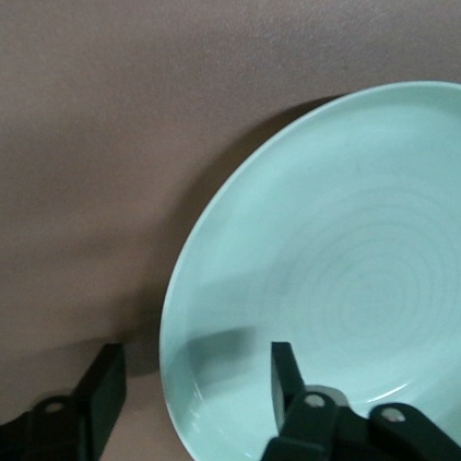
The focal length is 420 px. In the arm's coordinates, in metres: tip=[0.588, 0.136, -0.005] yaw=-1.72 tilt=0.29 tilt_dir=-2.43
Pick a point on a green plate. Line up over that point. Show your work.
Green plate: at (390, 237)
Where the gripper would land: (198, 362)
Gap right in the picture ≈ 0.080 m
Gap up in the picture ≈ 0.043 m
Picture right, in the arm's axes = (cos(yaw), sin(yaw)) = (cos(-1.72), sin(-1.72)) = (-0.149, -0.989)
Picture up, in the arm's axes = (-sin(yaw), cos(yaw)) = (0.989, -0.149)
Move = gap right × picture right + gap up × picture up = 0.080 × (-0.149, -0.989) + 0.043 × (0.989, -0.149) = (0.031, -0.086) m
Target = tip + move = (0.588, 0.136) + (0.031, -0.086) = (0.619, 0.050) m
Length of the move = √(0.031² + (-0.086)²) = 0.091 m
Lined up to begin with (within 0.02 m)? 0.091 ≥ 0.02, so no
